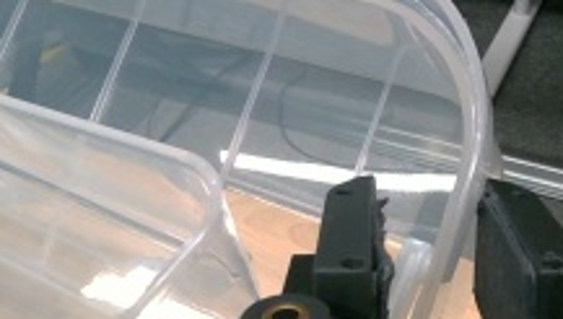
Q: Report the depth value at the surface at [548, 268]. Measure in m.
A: 0.07 m
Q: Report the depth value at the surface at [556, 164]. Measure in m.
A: 1.10 m
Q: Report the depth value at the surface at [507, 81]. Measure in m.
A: 1.29 m
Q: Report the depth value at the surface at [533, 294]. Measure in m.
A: 0.07 m
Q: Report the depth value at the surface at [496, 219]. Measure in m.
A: 0.09 m
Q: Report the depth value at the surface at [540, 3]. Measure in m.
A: 1.45 m
